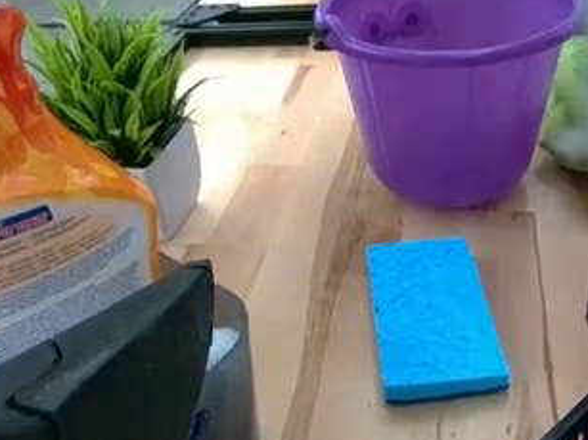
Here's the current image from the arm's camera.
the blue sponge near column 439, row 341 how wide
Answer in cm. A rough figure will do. 6cm.
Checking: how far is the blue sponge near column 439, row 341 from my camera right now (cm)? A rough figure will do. 32cm.
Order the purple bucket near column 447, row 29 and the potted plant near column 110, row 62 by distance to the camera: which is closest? The potted plant.
